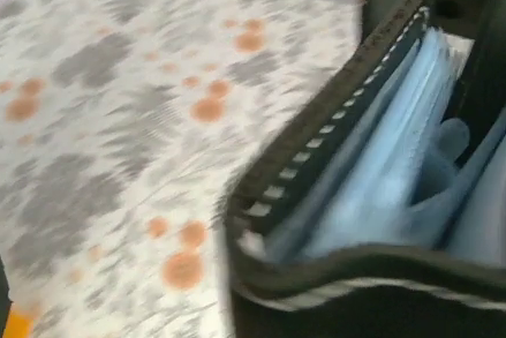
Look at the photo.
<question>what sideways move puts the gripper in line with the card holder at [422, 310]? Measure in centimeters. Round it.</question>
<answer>Probably 2 cm right.</answer>
